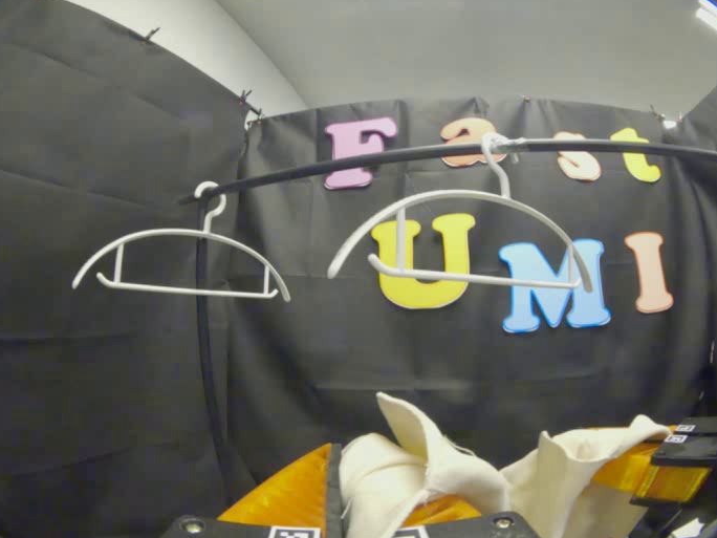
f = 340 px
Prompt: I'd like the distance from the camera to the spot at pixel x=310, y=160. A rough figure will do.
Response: Roughly 50 in.

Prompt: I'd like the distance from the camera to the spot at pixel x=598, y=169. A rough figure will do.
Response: Roughly 38 in.

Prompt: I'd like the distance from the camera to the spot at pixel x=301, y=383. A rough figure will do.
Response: Roughly 37 in.

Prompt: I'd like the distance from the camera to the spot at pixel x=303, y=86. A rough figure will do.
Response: Roughly 116 in.

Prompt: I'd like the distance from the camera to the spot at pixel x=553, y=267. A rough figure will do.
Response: Roughly 36 in.

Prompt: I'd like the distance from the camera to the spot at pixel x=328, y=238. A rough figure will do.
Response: Roughly 44 in.

